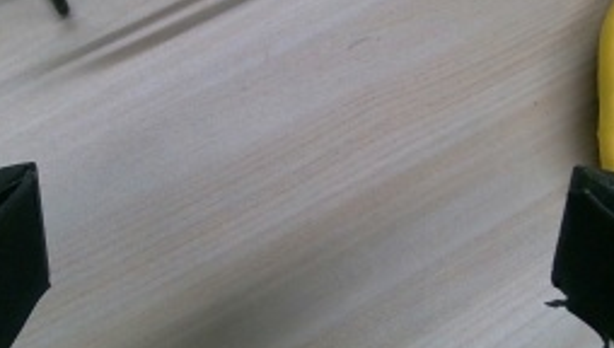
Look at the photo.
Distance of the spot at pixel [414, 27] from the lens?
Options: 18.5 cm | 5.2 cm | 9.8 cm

18.5 cm

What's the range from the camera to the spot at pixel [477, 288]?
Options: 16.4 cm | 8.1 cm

16.4 cm

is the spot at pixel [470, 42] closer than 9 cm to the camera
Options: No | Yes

No

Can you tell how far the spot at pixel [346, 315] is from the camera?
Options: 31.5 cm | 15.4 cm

15.4 cm

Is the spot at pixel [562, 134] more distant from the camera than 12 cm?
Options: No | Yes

Yes

